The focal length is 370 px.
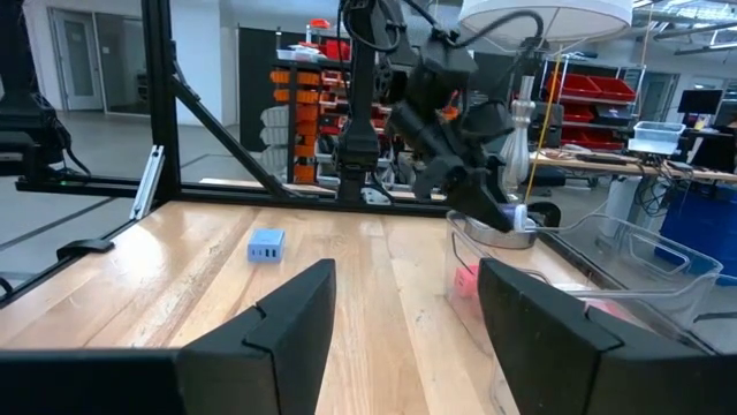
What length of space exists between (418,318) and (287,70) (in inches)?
97.02

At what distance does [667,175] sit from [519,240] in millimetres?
2188

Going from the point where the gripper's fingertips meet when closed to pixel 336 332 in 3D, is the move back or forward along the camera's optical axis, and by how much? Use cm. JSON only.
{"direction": "forward", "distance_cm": 28.0}

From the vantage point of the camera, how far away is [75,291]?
16.27 inches

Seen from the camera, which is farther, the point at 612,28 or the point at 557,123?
the point at 557,123

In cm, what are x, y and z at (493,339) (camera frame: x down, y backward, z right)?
(3.3, -9.5, 3.1)

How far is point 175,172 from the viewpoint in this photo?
2.339ft

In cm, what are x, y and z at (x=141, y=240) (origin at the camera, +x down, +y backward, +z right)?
(4.6, -55.0, -34.2)

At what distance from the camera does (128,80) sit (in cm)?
495.8

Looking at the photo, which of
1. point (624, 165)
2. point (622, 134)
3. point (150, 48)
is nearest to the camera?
point (150, 48)

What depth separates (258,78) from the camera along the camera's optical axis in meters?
3.41

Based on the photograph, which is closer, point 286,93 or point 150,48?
point 150,48

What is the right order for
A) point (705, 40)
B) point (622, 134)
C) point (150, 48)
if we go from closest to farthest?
point (150, 48) < point (622, 134) < point (705, 40)

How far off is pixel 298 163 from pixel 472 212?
2527 millimetres

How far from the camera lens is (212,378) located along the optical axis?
41mm

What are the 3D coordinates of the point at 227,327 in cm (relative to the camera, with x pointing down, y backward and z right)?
(2.1, -6.5, -2.5)

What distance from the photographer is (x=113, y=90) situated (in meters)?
4.92

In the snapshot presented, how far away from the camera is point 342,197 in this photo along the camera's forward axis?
0.76m

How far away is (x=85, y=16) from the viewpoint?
15.134 ft

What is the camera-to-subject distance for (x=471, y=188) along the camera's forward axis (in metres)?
0.41

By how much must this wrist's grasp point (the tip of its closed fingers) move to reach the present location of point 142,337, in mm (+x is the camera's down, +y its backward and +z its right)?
(104, -245, -230)

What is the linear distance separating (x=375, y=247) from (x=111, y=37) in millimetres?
5809

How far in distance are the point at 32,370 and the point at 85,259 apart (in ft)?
1.85

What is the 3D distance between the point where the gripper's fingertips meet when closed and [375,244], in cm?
50.8

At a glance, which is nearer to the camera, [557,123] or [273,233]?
[273,233]

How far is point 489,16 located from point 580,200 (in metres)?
3.49

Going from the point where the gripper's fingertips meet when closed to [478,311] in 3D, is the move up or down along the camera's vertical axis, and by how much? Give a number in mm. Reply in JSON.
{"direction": "down", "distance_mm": 98}
